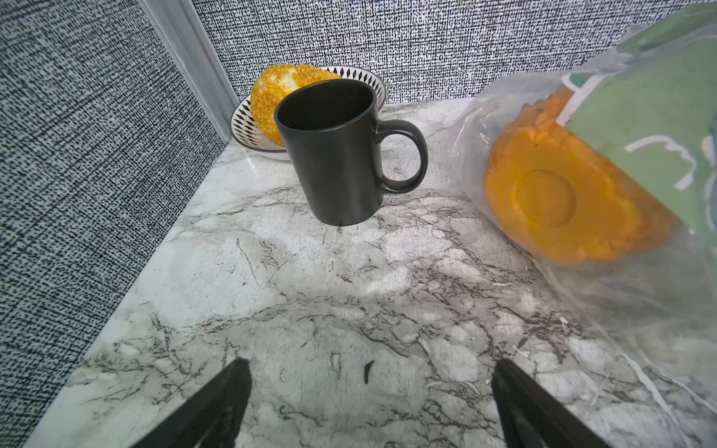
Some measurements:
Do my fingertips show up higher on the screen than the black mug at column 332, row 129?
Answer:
No.
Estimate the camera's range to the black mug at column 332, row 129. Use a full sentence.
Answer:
The range from the camera to the black mug is 177 millimeters.
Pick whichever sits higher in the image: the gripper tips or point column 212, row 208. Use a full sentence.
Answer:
In the image, point column 212, row 208 appears higher than the gripper tips.
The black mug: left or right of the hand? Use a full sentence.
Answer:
The black mug is positioned to the gripper's left.
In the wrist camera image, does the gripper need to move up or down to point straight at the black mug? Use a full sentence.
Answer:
For pointing at the black mug, the required shift in the wrist image is up.
